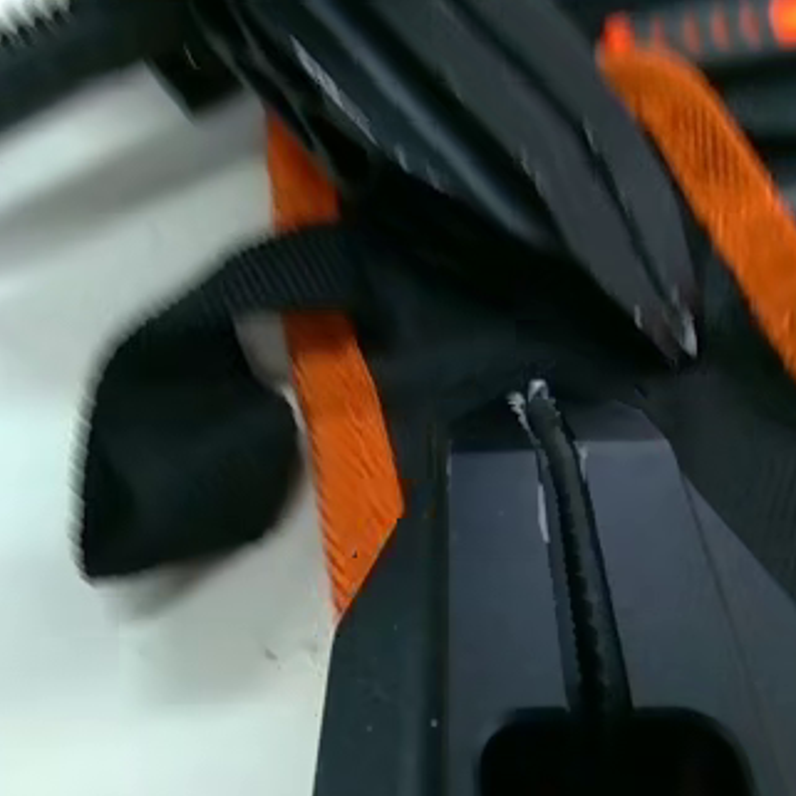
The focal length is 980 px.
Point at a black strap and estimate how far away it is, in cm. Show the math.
Location: (192, 445)
Opposite edges: (109, 358), (295, 434)
Size in the image = √((295 − 109)² + (434 − 358)²) = 201 px
True size ≈ 2.2 cm
Depth = focal length × true size / size in the image = 980 × 2.2 / 201 = 10.7 cm
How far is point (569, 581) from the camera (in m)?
0.068
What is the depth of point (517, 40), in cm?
11.4
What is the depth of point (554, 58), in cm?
11.5
